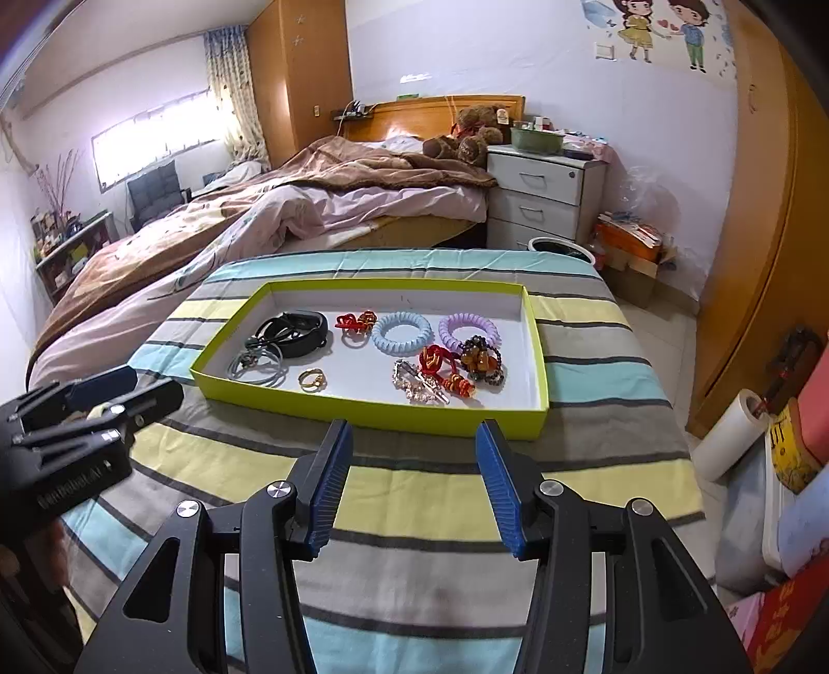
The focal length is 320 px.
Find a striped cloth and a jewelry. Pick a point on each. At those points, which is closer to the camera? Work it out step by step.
Striped cloth: pixel (415, 586), depth ≈ 13.4 cm
Jewelry: pixel (395, 319), depth ≈ 30.1 cm
Depths: 13.4 < 30.1
Answer: striped cloth
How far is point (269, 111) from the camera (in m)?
1.87
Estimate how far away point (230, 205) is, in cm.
119.5
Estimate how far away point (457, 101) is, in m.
1.36
